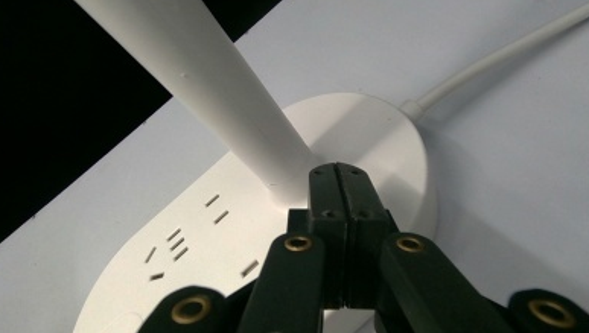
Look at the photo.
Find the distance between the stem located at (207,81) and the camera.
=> Its depth is about 8.8 centimeters.
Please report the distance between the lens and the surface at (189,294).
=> Close to 5.8 centimeters.
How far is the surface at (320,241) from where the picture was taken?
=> Around 6.8 centimeters.
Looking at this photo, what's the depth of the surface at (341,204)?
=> I'd estimate 8.0 centimeters.
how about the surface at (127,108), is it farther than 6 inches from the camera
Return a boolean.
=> true
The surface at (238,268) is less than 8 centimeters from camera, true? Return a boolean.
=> false
